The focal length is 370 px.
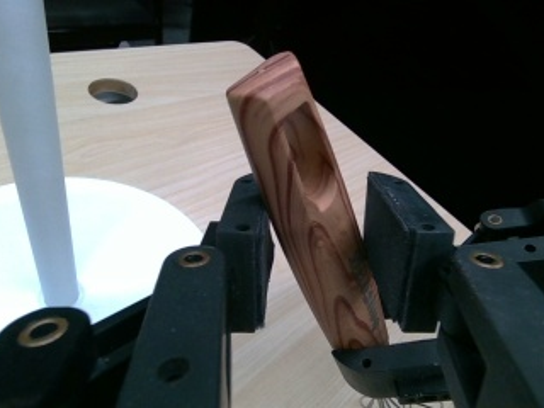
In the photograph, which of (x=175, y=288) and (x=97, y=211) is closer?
(x=175, y=288)

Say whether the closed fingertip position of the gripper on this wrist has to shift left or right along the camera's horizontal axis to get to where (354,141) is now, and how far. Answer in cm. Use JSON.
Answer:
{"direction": "right", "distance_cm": 9.4}

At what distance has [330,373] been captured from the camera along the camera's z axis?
0.866ft

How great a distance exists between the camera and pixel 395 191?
96mm

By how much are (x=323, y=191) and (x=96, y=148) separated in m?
0.31

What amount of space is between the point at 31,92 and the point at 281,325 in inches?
8.47

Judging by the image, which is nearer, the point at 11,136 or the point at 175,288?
the point at 175,288

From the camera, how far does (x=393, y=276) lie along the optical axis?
0.09m

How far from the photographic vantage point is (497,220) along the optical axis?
13.4 cm

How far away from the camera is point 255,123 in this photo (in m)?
0.08

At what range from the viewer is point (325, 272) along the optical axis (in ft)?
0.32

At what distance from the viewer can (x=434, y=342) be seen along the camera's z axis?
0.11 metres

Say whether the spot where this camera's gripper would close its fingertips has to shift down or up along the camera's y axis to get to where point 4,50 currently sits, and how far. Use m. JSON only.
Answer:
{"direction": "up", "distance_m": 0.053}

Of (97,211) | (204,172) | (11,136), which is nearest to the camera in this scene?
(11,136)

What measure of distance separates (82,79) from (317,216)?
1.363 feet

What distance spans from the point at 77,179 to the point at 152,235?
0.262 feet

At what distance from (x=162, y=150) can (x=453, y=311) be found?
0.34 meters

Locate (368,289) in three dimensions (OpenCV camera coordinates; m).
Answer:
(0.028, 0.025, 0.106)

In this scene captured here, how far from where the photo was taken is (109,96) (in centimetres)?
42.0

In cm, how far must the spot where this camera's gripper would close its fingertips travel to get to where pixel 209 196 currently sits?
25.0

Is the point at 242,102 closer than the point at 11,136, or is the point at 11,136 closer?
the point at 242,102

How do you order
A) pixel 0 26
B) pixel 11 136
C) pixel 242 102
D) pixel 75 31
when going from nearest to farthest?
pixel 242 102 → pixel 0 26 → pixel 11 136 → pixel 75 31

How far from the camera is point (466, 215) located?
109.3 centimetres

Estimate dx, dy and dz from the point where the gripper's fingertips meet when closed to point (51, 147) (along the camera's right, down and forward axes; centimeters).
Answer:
(-10.8, -2.6, 4.7)

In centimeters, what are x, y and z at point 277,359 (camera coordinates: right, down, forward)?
(0.5, 11.0, 26.0)

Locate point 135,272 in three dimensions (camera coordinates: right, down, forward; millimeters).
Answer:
(-96, 48, 265)

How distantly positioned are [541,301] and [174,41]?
2055 mm
